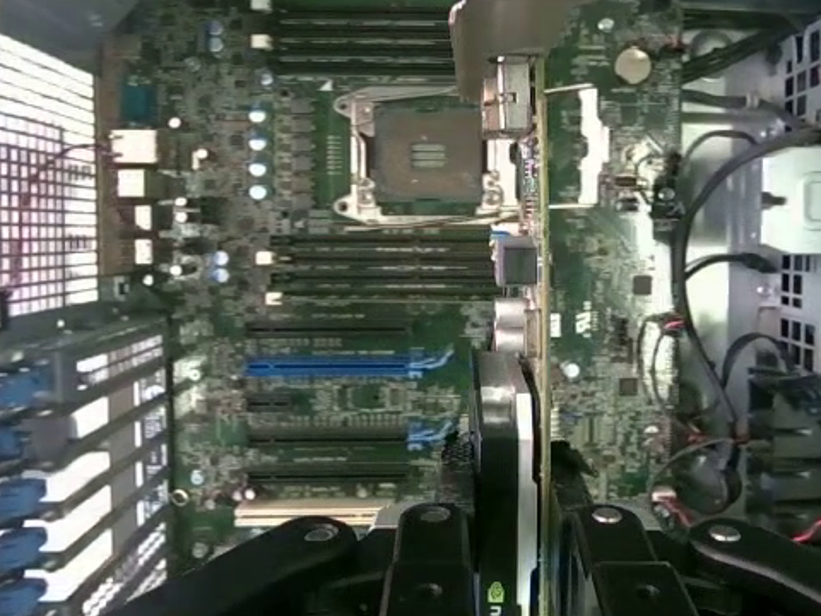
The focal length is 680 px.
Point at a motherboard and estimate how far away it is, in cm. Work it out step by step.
Pixel: (320, 206)
Edge pixels: (132, 273), (667, 273)
Size in pixels = 667 − 132 = 535 px
True size ≈ 29.4 cm
Depth = focal length × true size ÷ size in pixels = 680 × 29.4 ÷ 535 = 37.4 cm
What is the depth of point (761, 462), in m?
0.329
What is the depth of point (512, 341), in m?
0.155
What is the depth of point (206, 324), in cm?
37.2
